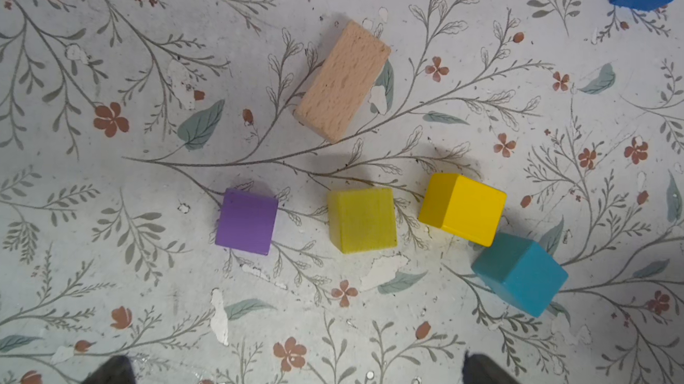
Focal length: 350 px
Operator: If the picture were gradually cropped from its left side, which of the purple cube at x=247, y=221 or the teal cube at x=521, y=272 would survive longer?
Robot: the teal cube
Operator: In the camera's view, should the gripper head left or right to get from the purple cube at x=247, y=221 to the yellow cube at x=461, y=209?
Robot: right
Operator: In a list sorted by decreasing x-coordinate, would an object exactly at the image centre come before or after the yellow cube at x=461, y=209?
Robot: after
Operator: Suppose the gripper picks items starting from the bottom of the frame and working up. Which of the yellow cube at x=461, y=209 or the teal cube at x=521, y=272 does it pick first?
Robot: the teal cube
